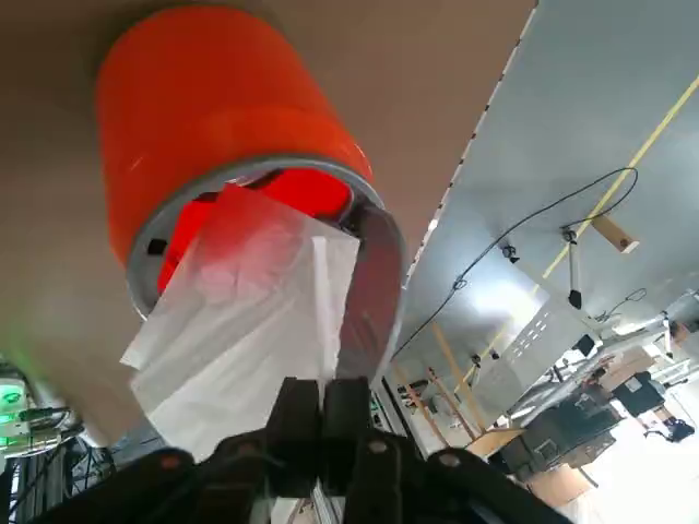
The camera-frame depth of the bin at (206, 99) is 23.7 centimetres.
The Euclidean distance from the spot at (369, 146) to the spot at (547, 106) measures 151.9 centimetres.
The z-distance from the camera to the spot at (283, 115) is 23.6 centimetres.
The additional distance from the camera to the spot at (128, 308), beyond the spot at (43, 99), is 19.9 centimetres.
